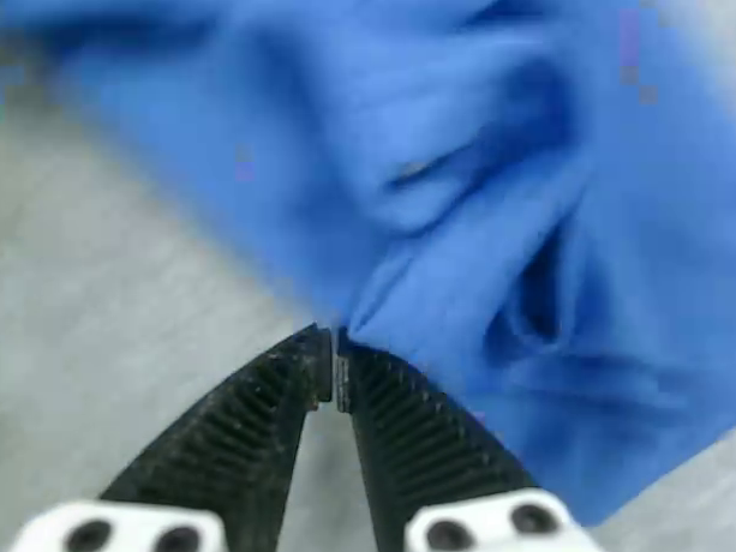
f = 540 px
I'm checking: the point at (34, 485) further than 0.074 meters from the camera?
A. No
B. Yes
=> B. Yes
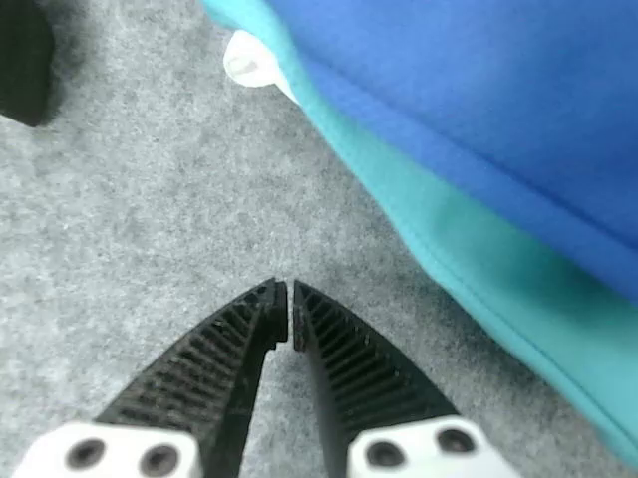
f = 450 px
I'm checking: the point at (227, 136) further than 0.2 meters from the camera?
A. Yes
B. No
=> B. No
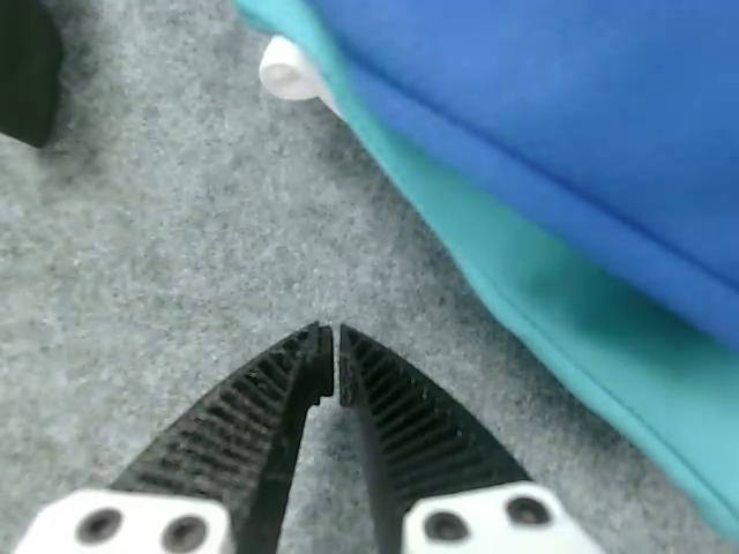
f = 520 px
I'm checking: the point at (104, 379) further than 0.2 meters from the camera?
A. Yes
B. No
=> B. No
